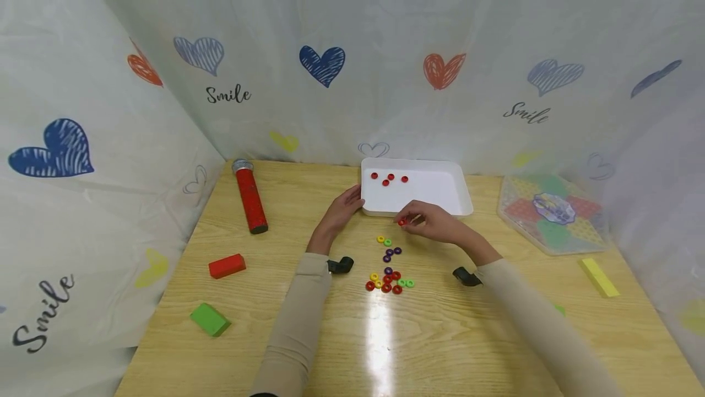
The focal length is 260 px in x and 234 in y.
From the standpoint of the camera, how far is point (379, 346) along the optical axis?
0.463 m

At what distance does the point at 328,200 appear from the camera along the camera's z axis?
2.105ft

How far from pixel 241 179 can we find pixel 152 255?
248 mm

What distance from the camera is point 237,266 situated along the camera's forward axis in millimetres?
521

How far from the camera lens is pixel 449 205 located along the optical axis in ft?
2.234

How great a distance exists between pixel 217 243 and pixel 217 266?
7.0cm

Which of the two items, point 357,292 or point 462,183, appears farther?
point 462,183

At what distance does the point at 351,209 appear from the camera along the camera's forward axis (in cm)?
56.3

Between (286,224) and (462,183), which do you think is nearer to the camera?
(286,224)

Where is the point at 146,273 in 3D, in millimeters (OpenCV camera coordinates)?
(-365, 145, 446)

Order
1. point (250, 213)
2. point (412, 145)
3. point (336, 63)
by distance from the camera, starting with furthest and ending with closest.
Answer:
point (412, 145)
point (250, 213)
point (336, 63)

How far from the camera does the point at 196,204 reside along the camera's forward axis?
0.593 meters

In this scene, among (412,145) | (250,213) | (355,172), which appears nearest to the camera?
(250,213)

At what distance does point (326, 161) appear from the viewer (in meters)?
0.708

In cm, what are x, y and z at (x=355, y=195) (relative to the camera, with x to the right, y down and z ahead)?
(0.1, -0.8, 61.8)

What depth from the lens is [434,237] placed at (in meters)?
0.477

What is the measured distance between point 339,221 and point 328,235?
0.040 m

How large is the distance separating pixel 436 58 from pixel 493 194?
44.2cm

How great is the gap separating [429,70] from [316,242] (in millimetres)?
408

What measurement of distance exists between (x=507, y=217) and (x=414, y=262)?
0.284 meters

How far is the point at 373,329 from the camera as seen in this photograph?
48.1 cm

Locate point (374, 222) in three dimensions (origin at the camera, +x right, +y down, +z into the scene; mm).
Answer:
(47, 64, 612)

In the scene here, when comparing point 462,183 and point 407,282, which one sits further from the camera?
point 462,183
